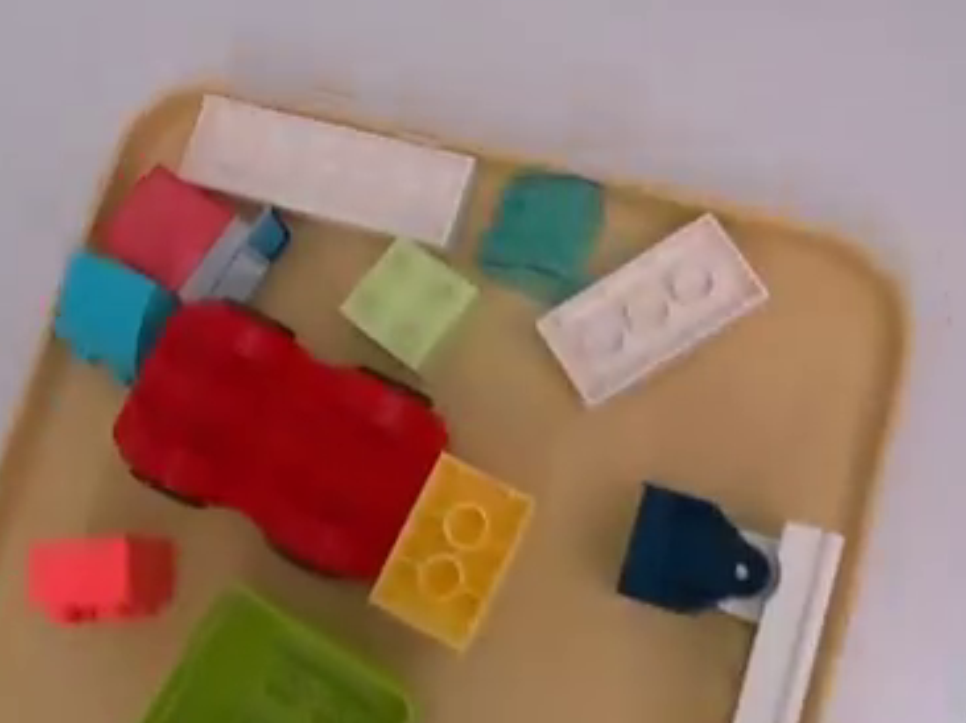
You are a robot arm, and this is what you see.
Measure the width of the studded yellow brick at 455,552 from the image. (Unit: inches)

Approx. 1.3 inches

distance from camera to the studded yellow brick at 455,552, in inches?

Approx. 11.8 inches

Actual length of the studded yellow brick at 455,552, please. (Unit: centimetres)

Approx. 4.8 centimetres

